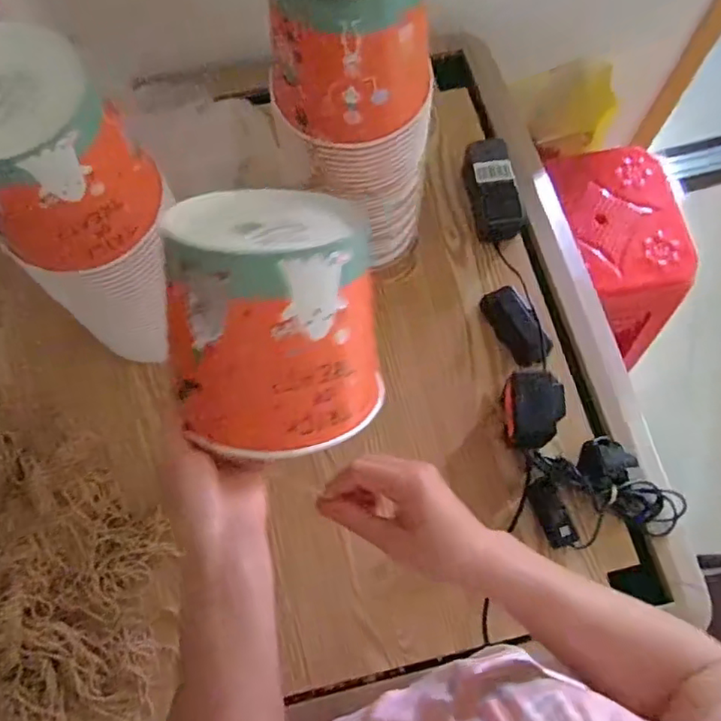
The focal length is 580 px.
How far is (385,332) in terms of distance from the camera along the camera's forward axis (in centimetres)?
75.1

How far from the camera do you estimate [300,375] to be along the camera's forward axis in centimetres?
36.4

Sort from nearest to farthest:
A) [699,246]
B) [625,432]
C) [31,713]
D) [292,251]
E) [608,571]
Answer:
[292,251]
[31,713]
[608,571]
[625,432]
[699,246]

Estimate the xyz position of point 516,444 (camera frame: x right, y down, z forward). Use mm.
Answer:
(183, 99, 669)

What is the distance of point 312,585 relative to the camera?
56.6 centimetres

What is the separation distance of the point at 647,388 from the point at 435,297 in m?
1.282

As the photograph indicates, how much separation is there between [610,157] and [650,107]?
327mm

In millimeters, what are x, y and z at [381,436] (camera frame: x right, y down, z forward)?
(25, 92, 687)

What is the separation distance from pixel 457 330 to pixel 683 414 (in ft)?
4.126

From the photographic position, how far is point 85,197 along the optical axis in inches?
18.98

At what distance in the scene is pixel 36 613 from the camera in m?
0.577

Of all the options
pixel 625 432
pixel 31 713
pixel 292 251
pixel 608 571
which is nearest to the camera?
pixel 292 251

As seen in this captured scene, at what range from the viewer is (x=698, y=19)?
114.5 centimetres

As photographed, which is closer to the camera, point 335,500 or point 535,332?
point 335,500

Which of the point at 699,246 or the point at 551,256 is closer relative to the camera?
the point at 551,256

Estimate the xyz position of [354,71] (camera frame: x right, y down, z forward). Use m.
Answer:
(-0.005, -0.239, 0.507)

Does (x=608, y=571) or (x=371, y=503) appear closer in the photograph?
(x=371, y=503)

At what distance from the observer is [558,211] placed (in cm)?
83.5

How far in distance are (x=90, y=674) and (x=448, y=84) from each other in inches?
35.69

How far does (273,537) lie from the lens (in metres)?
0.560

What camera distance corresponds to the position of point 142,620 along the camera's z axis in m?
0.639

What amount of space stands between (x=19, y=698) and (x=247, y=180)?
69.3 cm

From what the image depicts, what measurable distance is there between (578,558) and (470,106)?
64.1cm
